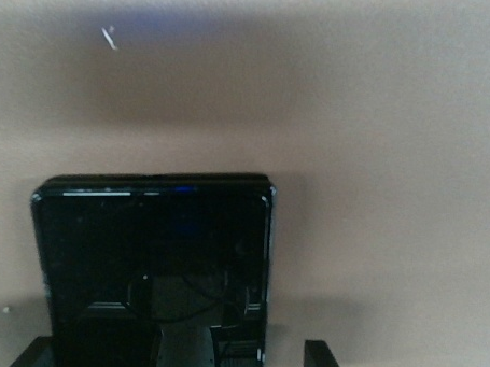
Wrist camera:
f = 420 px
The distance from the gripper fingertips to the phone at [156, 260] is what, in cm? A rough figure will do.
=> About 6 centimeters
